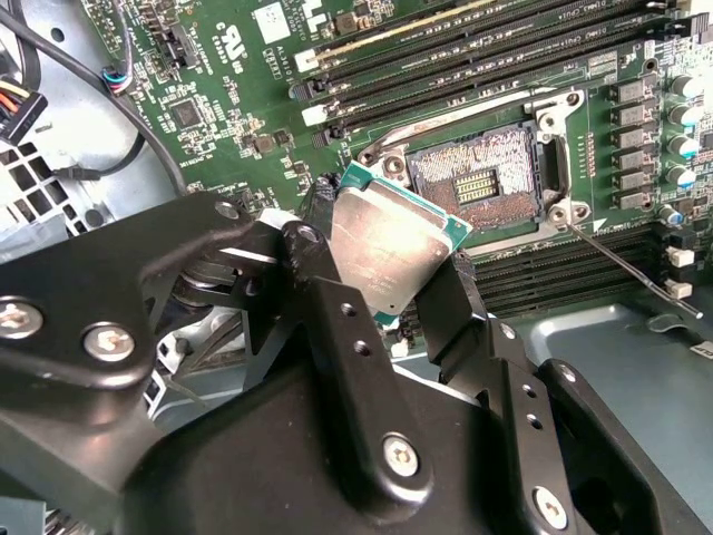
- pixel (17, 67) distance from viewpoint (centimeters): 17.4
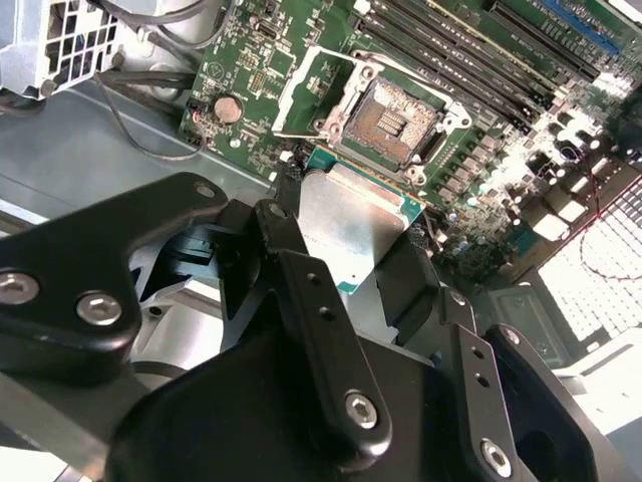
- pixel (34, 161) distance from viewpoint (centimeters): 22.5
